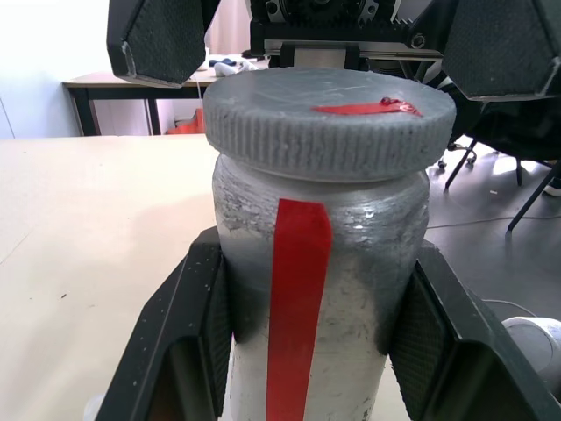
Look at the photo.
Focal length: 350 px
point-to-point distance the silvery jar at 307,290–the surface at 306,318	0.3 inches
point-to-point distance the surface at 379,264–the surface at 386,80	1.6 inches
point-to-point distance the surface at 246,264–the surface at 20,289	12.2 inches
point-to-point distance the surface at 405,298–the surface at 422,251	0.4 inches
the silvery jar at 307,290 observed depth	2.4 inches
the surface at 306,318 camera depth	2.6 inches
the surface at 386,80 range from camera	2.9 inches
